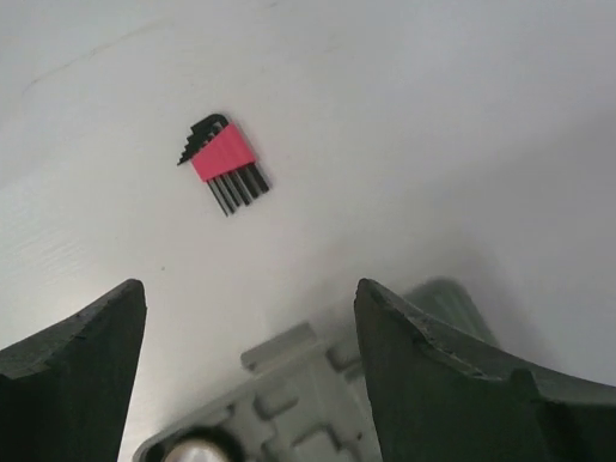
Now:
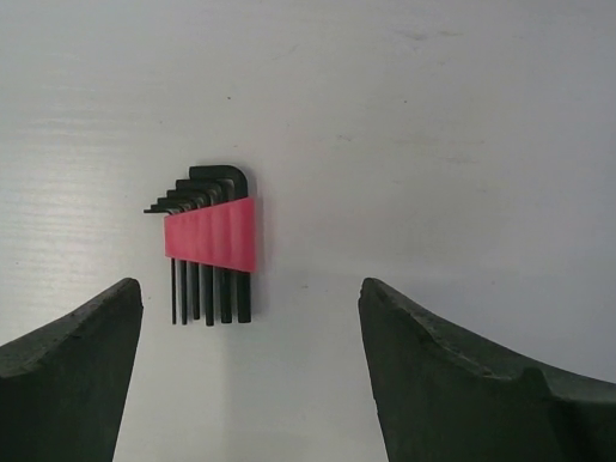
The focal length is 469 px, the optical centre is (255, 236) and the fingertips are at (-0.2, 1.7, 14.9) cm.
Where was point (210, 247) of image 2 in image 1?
[224, 161]
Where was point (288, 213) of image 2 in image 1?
[257, 122]
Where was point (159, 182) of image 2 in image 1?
[177, 145]
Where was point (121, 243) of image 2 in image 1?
[172, 190]
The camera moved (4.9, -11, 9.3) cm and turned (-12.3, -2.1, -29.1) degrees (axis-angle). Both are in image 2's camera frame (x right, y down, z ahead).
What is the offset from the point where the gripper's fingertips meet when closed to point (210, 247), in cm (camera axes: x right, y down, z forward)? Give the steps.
Same point in image 1: (224, 161)
Lens distortion: small
Corrected for the turn = (224, 161) rotated by (12.3, 2.1, 29.1) degrees = (308, 55)
Parallax in y = 55 - 247 = -192 px
Pixels from centre = 55 - 236 = -181 px
Depth = (focal length * move down - pixels from centre * move ahead) / parallax = (469 * (-11) - (-181) * 9.3) / (-192) = (-5159 - (-1683.3)) / (-192) = -3475.7 / (-192) = 18.1 cm
Right of the camera = (x - centre x) * depth / focal length = (210 - 255) * 18.1 / 469 = -1.7 cm
Down from the camera = (y - centre y) * depth / focal length = (247 - 236) * 18.1 / 469 = 0.4 cm
Offset = (right, down, depth) - fingertips = (-1.7, 0.4, 18.1) - (-0.2, 1.7, 14.9) = (-1.5, -1.3, 3.2) cm
Would closing now pinch that exact spot? no
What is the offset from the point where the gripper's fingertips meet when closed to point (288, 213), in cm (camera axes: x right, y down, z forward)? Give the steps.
Same point in image 1: (257, 122)
Lens distortion: small
Corrected for the turn = (257, 122) rotated by (12.3, 2.1, 29.1) degrees = (360, 33)
Parallax in y = 33 - 213 = -180 px
Pixels from centre = 33 - 236 = -203 px
Depth = (focal length * move down - pixels from centre * move ahead) / parallax = (469 * (-11) - (-203) * 9.3) / (-180) = (-5159 - (-1887.9)) / (-180) = -3271.1 / (-180) = 18.2 cm
Right of the camera = (x - centre x) * depth / focal length = (288 - 255) * 18.2 / 469 = 1.3 cm
Down from the camera = (y - centre y) * depth / focal length = (213 - 236) * 18.2 / 469 = -0.9 cm
Offset = (right, down, depth) - fingertips = (1.3, -0.9, 18.2) - (-0.2, 1.7, 14.9) = (1.5, -2.6, 3.3) cm
Would closing now pinch that exact spot? no
